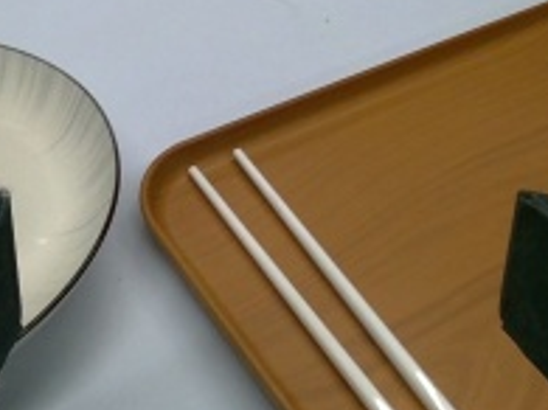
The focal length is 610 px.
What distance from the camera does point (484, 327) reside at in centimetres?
22.2

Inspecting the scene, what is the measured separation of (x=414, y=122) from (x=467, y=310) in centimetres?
10.3

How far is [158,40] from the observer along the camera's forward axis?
0.32 m

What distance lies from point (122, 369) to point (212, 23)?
0.21m

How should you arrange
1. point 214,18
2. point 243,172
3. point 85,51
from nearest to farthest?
point 243,172
point 85,51
point 214,18

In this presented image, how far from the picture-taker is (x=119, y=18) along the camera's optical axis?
33.2cm

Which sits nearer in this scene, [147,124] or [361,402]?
[361,402]

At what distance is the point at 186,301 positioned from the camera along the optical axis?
215mm

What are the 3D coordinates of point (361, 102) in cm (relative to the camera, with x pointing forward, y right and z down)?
(29.9, 4.1, -4.9)

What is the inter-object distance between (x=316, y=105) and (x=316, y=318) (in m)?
0.11

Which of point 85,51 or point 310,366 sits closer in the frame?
point 310,366

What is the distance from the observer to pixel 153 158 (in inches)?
10.24

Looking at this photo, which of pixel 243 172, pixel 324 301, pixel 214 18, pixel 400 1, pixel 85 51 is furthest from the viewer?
pixel 400 1

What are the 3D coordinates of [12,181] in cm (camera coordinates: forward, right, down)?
(23.3, -10.5, -0.9)

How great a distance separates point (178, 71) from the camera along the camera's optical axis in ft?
1.00

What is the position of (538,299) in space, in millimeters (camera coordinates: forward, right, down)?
(94, 38, 14)

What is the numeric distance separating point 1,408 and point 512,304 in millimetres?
151

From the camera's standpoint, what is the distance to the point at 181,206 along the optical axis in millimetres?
239

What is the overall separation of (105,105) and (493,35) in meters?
0.21

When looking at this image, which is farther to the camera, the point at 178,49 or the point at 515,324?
the point at 178,49

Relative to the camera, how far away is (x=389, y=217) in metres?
0.25

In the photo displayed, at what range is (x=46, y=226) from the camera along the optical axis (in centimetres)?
21.8

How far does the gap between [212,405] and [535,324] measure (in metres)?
0.12
